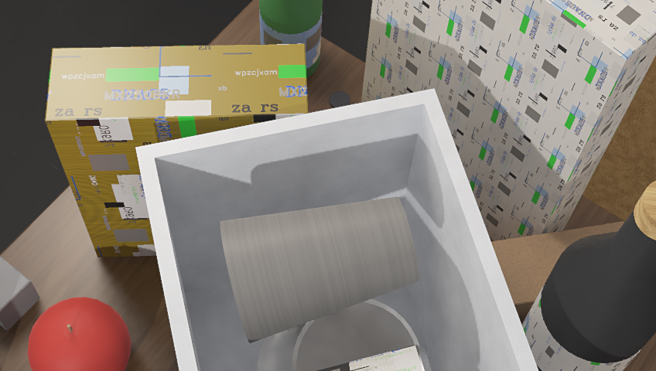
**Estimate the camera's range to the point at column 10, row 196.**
75.7 in

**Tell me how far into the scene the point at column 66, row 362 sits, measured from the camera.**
29.2 in

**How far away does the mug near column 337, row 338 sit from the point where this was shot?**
30.1 in

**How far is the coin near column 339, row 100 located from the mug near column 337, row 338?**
10.2 in

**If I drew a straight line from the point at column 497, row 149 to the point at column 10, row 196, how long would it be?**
53.5 in

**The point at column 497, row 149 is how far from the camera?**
30.5 in

